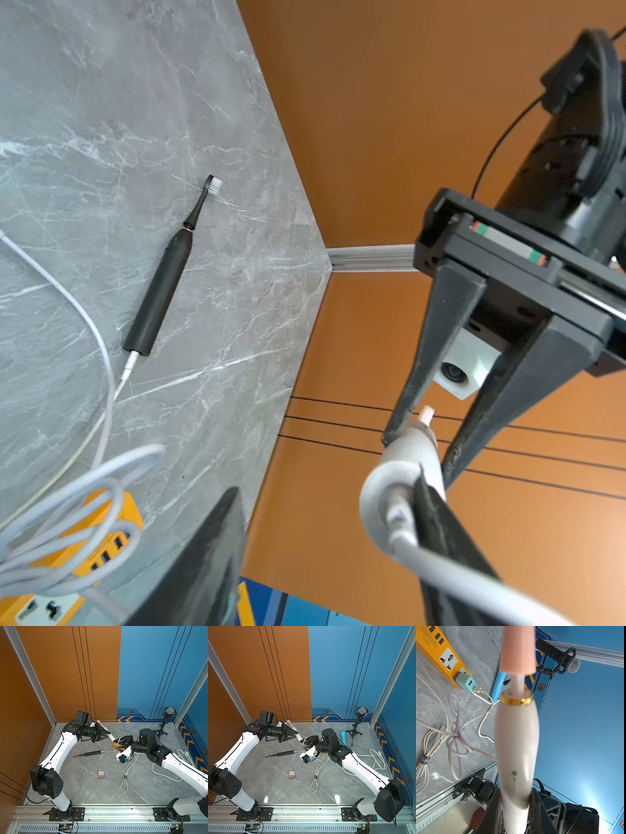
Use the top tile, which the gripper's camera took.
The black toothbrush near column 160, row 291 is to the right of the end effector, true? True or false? false
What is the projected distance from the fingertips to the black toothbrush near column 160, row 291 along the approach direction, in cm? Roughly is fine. About 26 centimeters.
